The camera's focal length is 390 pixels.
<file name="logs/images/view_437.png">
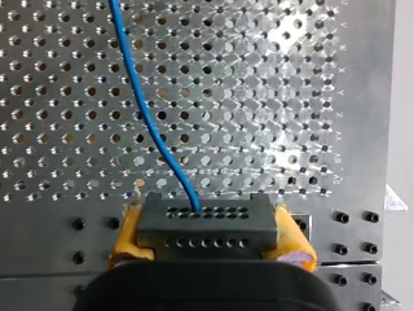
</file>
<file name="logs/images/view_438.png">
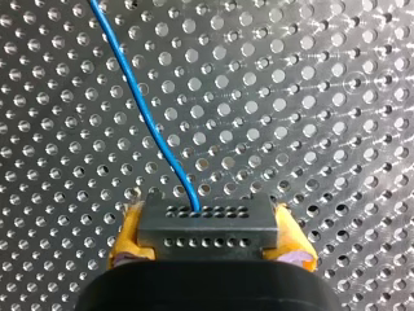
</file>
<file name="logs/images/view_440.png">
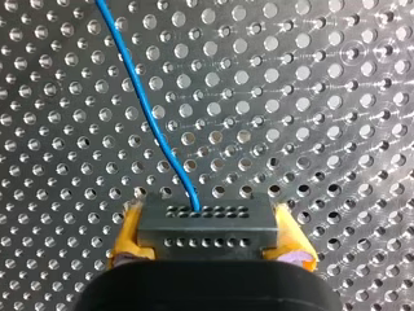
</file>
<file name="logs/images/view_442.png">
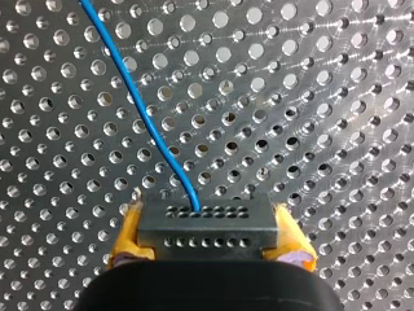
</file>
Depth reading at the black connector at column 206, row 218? about 0.135 m
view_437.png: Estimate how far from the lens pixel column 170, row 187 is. about 0.348 m
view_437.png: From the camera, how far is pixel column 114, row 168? about 0.341 m
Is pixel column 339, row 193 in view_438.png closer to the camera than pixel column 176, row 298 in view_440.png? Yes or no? no
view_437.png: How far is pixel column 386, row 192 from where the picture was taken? about 0.375 m
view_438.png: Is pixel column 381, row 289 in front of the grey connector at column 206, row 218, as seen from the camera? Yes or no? no
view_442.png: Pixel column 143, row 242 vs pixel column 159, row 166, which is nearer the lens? pixel column 143, row 242
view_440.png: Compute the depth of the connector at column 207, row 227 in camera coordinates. about 0.122 m
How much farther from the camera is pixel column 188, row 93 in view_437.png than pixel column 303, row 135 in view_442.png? 0.090 m
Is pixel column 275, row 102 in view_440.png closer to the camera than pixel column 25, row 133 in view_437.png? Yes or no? yes
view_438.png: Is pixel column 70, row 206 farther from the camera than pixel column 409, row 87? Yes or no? yes
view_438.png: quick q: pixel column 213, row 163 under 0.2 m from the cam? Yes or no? no
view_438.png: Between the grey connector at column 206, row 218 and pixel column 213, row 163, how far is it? about 0.170 m
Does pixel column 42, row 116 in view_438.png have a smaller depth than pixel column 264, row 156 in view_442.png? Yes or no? no
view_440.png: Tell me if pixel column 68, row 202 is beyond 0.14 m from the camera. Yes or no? yes
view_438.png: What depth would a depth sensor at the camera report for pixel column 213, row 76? about 0.283 m
